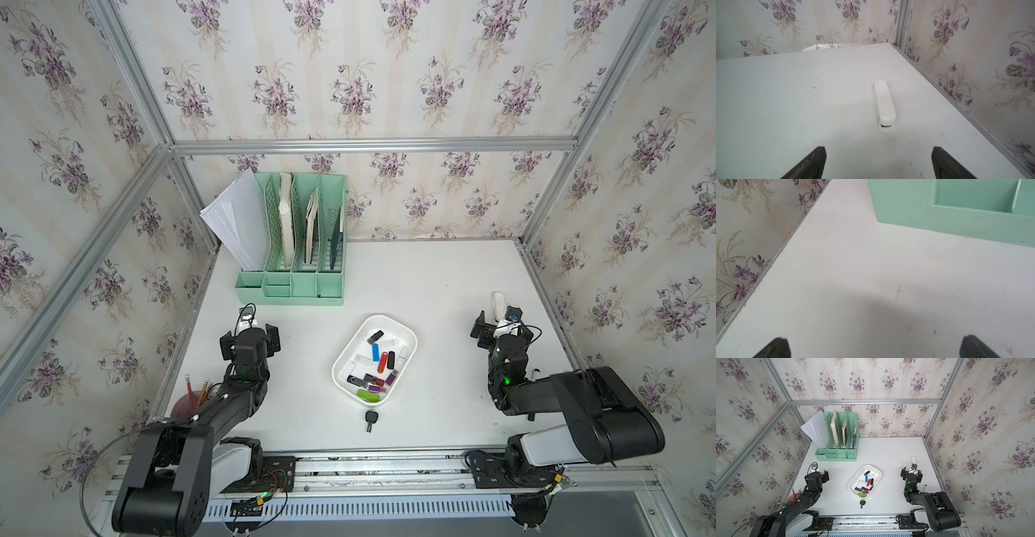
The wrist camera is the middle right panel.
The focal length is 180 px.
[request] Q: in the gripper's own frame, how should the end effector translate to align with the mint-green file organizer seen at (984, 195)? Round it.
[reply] Right 5 inches / up 2 inches
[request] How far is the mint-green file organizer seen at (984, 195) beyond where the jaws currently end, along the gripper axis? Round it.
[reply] ~6 inches
